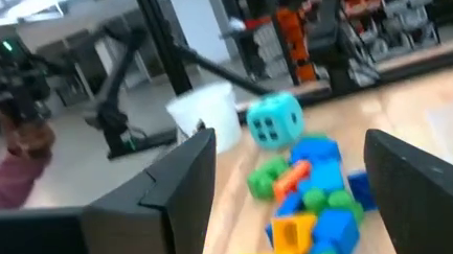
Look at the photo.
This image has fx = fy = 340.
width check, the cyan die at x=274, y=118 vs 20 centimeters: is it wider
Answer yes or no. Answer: no
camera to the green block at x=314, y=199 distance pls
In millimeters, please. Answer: 384 millimeters
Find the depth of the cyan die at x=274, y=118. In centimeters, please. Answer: 60.2 centimeters
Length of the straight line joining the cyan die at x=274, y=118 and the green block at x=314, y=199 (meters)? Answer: 0.232 meters
